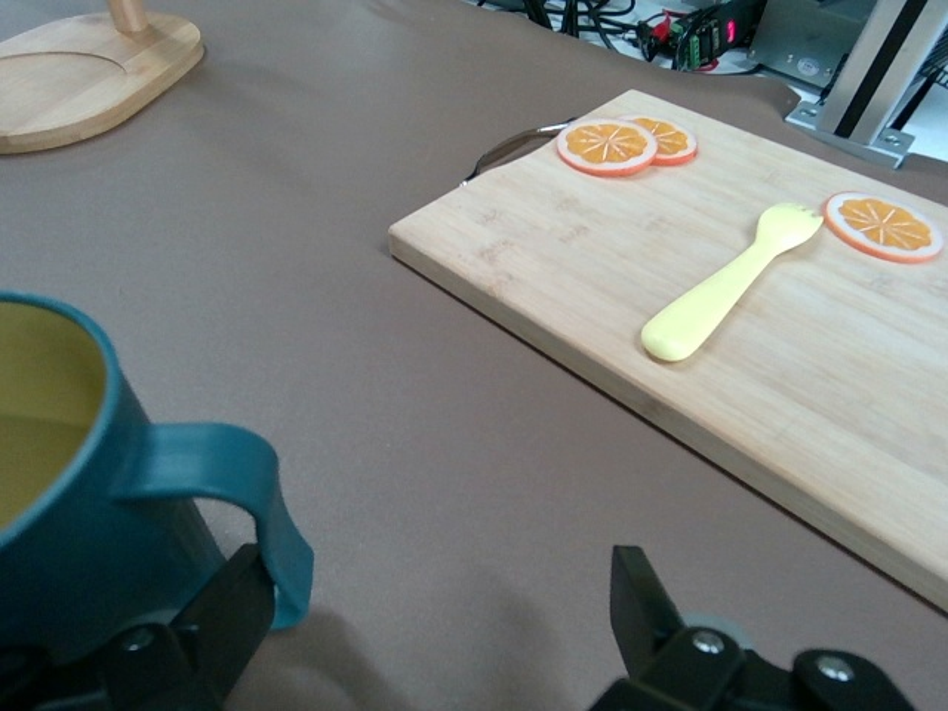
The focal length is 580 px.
### What is the distance that the fingertips are from the handle at <689, 319>?
Roughly 5.9 inches.

### How distant is the cup from the gripper fingertips?
Roughly 3.5 inches.

### How far is the cutting board at <815, 396> laterally from where the fingertips are?
5.7 inches right.

### how far do I still have to push forward to be even with the cutting board at <815, 396>
Roughly 2.6 inches.

### Find how much the cutting board at <815, 396> is above or below the end effector axis, per the wrist camera.
1.7 inches up.

